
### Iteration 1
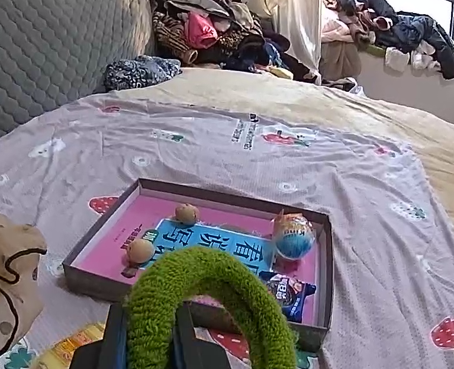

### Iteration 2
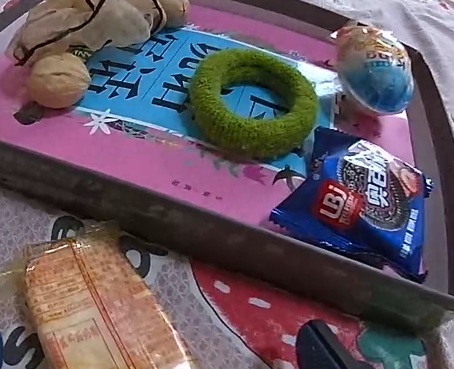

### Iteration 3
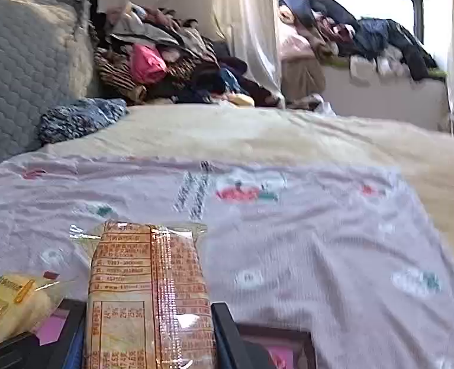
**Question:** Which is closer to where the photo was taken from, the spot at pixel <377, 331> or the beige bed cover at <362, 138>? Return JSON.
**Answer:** {"result": "spot at pixel <377, 331>"}

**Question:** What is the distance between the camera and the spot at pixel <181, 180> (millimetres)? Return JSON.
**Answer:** {"result_mm": 726}

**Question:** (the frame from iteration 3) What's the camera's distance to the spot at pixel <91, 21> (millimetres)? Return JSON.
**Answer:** {"result_mm": 1672}

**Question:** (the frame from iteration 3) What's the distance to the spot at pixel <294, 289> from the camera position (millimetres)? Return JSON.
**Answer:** {"result_mm": 420}

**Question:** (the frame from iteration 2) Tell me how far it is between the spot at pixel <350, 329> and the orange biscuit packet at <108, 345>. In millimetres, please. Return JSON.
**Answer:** {"result_mm": 101}

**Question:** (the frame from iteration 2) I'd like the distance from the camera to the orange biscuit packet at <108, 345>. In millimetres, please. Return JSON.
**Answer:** {"result_mm": 91}

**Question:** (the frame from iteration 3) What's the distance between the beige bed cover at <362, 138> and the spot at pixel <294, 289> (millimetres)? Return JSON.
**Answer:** {"result_mm": 885}

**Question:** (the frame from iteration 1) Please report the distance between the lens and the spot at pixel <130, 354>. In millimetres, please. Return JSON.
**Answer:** {"result_mm": 92}

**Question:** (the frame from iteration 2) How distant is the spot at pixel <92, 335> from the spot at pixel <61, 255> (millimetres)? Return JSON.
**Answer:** {"result_mm": 33}

